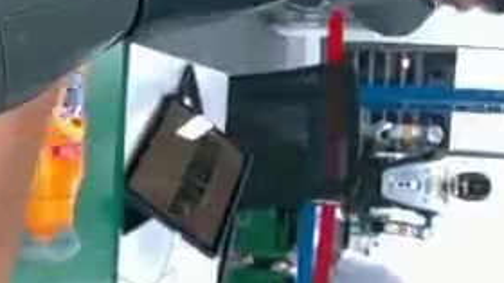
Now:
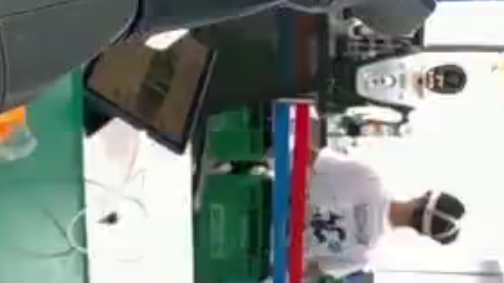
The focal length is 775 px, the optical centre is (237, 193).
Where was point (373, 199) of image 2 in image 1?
out of view
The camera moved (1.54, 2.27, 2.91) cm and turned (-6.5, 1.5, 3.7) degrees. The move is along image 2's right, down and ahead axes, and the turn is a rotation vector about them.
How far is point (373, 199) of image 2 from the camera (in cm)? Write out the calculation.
Match in image 1: out of view, so can't triangulate
Depth: about 282.8 cm
